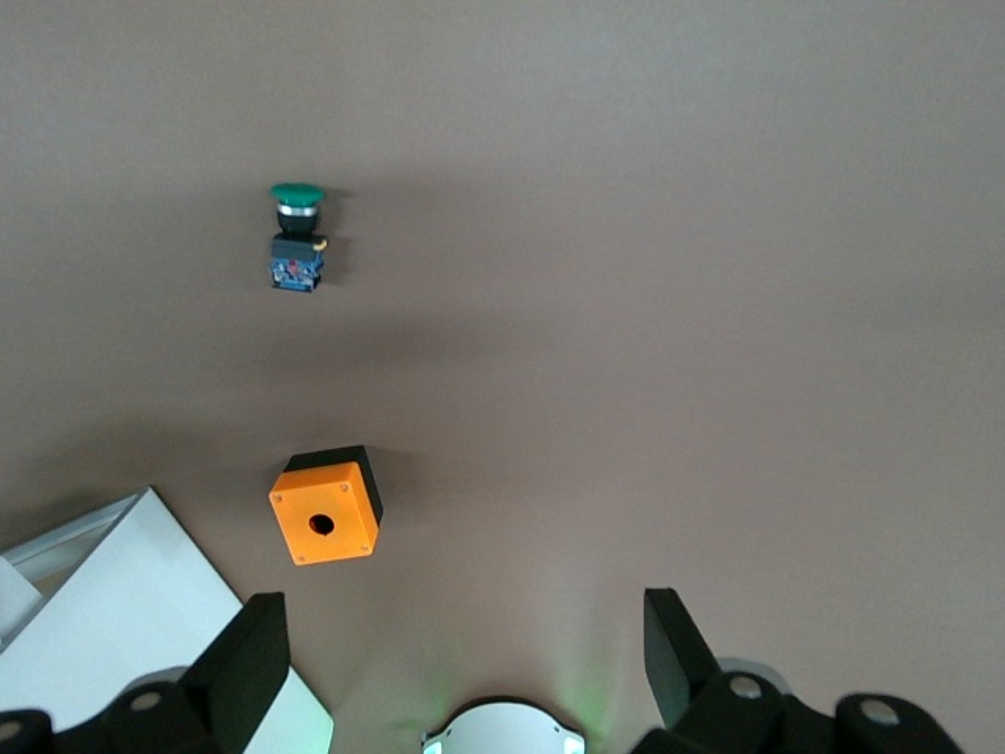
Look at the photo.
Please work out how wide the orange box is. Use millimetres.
90

